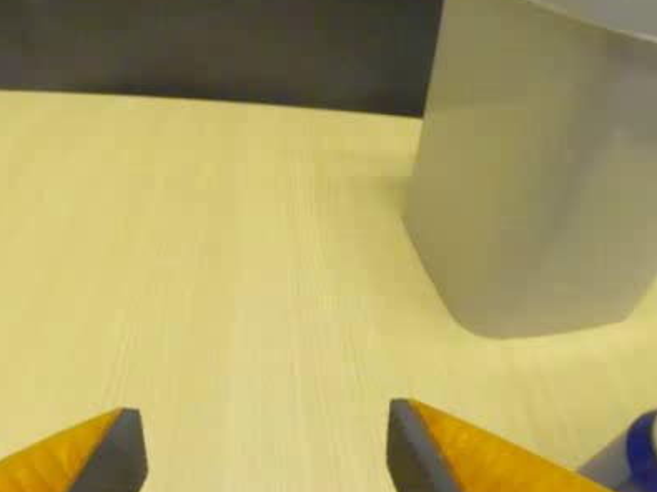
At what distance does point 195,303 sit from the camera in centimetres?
37.1

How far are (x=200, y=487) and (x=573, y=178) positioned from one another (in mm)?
287

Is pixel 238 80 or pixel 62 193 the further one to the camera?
pixel 238 80

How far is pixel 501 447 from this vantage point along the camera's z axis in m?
0.124

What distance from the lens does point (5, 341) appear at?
305 mm

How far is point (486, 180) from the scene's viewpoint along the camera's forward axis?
1.128 ft

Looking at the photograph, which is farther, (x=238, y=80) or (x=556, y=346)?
(x=238, y=80)

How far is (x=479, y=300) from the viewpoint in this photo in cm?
36.5

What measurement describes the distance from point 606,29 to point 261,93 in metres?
0.536

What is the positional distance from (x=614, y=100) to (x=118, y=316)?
352 mm

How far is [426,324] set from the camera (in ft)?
1.277

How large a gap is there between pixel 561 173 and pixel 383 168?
1.000 ft

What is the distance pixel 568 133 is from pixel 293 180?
1.019 ft

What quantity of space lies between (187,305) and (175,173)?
198 millimetres

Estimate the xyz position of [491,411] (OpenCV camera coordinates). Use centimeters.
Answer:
(11.0, 12.5, 32.8)

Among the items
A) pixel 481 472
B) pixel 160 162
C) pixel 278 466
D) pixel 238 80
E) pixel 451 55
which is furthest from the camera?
pixel 238 80

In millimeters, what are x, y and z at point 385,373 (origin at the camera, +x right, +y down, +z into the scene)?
(39, 96, 346)

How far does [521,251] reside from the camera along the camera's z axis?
32.8 cm

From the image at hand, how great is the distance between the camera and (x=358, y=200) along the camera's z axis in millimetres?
518

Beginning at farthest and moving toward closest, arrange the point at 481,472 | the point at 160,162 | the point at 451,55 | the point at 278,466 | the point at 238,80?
the point at 238,80 → the point at 160,162 → the point at 451,55 → the point at 278,466 → the point at 481,472

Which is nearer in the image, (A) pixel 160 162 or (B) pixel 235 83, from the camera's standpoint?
(A) pixel 160 162

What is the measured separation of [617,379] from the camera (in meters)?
0.360

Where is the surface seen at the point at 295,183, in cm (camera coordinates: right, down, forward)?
(-3.3, -7.0, 52.6)
